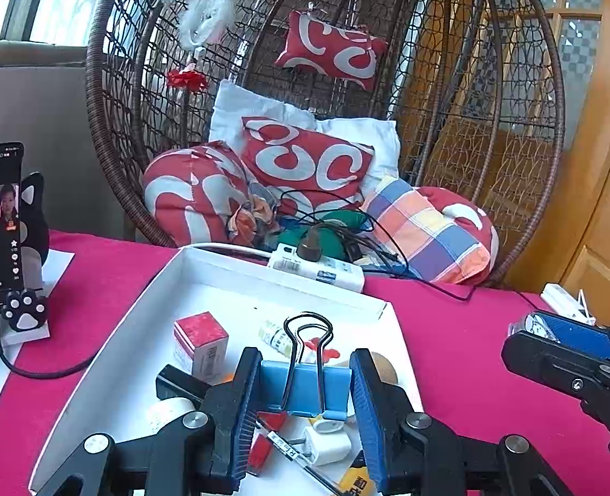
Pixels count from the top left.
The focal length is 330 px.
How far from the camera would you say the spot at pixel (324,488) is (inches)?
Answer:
7.5 in
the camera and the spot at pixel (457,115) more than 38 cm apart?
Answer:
yes
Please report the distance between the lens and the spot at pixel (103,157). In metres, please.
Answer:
0.372 m
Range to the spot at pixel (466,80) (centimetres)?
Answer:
88.5 cm
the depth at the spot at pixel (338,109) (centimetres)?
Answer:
103.0 cm
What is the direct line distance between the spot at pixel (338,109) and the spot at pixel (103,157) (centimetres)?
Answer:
82.7 cm
